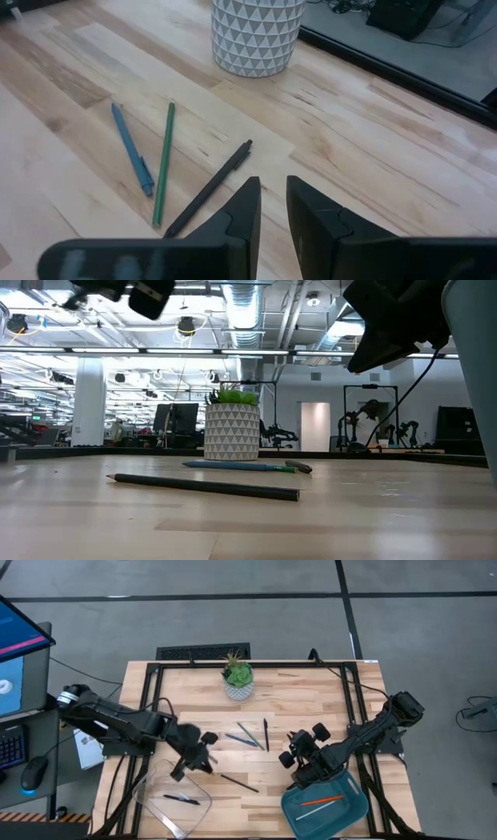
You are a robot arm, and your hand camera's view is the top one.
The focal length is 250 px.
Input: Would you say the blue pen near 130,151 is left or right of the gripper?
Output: Easy: left.
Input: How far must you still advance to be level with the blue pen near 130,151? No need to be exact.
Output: 0.16 m in the pointing direction.
